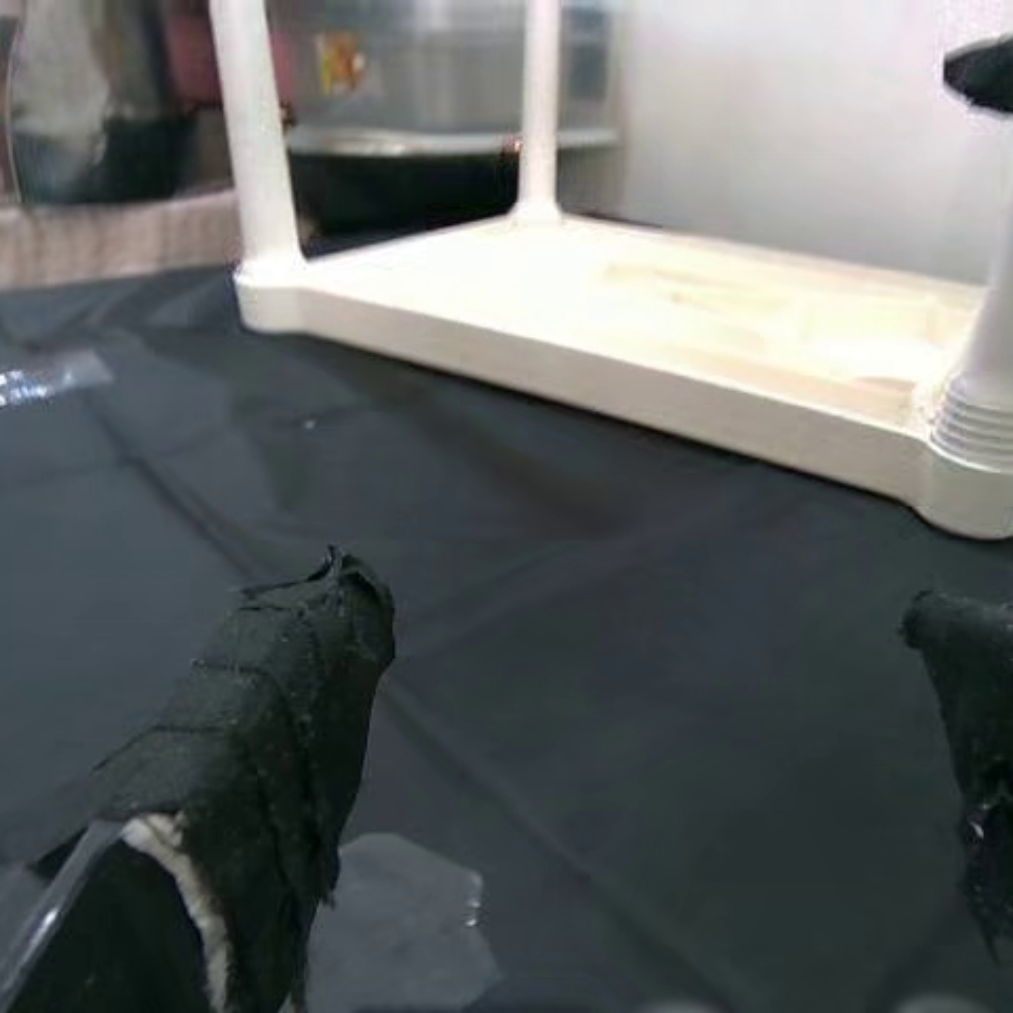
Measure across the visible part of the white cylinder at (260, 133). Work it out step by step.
Physical size ≈ 3.2 cm
Edges: (228, 138), (280, 131)
Size in pixels = √((280 − 228)² + (138 − 131)²) = 52 px
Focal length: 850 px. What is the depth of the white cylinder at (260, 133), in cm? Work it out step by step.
Distance = focal length × physical size ÷ size in pixels = 850 × 3.2 ÷ 52 = 52.3 cm
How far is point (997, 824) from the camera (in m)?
0.083
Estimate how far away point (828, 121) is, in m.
0.809
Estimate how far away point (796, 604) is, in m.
0.330
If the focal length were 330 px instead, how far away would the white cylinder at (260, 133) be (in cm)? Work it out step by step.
Distance = focal length × physical size ÷ size in pixels = 330 × 3.2 ÷ 52 = 20.3 cm
